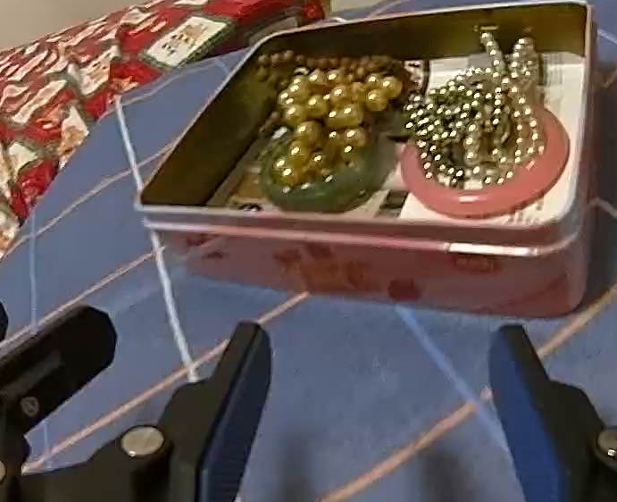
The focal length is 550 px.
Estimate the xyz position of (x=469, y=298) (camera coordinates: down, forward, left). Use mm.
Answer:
(18, 189, -57)

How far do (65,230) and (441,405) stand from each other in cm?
27.9

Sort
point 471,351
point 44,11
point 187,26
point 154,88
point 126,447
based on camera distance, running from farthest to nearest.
1. point 44,11
2. point 187,26
3. point 154,88
4. point 471,351
5. point 126,447

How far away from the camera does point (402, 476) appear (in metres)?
0.169

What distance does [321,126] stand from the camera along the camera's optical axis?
0.835 feet

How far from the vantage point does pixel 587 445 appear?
76mm

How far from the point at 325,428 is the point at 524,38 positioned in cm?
20.5

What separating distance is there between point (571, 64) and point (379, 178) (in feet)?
0.394

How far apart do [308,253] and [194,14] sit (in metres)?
0.459

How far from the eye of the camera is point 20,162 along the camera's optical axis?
0.468 meters

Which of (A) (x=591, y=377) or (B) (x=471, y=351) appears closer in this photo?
(A) (x=591, y=377)

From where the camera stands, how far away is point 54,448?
0.237 meters

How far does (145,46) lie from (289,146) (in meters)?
0.369

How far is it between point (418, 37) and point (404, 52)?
0.60 inches

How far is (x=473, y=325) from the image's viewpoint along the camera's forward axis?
0.194 m

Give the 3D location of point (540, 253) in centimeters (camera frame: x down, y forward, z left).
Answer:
(0.2, 15.6, -7.0)

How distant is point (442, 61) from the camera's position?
28.8 cm

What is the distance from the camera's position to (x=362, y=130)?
0.834 feet

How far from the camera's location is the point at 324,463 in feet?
0.601

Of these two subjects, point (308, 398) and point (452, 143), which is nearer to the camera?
point (308, 398)

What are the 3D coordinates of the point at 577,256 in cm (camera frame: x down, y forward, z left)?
(0.3, 16.0, -8.5)

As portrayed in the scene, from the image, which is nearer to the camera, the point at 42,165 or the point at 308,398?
the point at 308,398

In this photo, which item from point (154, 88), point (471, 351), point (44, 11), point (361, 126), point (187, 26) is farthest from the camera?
point (44, 11)
